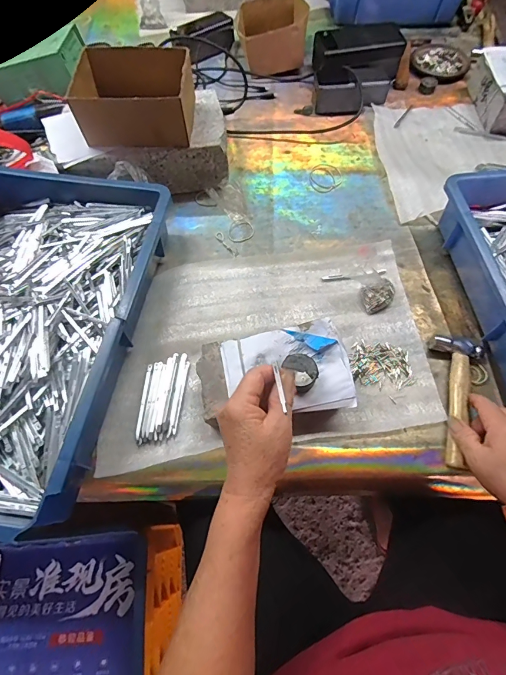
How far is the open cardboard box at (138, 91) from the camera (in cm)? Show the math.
Edges: (66, 97), (195, 97)
Real span parallel to the image plane ≈ 18.4 cm
Span in the image = 195 − 66 = 129 px
Focal length ≈ 360 px
Depth = focal length × real span / span in the image = 360 × 18.4 / 129 = 51.3 cm
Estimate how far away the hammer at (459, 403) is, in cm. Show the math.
Edges: (465, 338), (447, 466)
Real span parallel to the image plane ≈ 14.8 cm
Span in the image = √((465 − 447)² + (466 − 338)²) = 129 px
Depth = focal length × real span / span in the image = 360 × 14.8 / 129 = 41.3 cm
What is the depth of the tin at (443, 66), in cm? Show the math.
Edges: (411, 53), (467, 72)
Real span parallel to the image plane ≈ 12.1 cm
Span in the image = √((467 − 411)² + (72 − 53)²) = 59 px
Depth = focal length × real span / span in the image = 360 × 12.1 / 59 = 73.8 cm
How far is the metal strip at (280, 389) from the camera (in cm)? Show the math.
Edges: (274, 364), (285, 414)
Real span parallel to the image plane ≈ 4.4 cm
Span in the image = √((285 − 274)² + (414 − 364)²) = 51 px
Depth = focal length × real span / span in the image = 360 × 4.4 / 51 = 31.1 cm
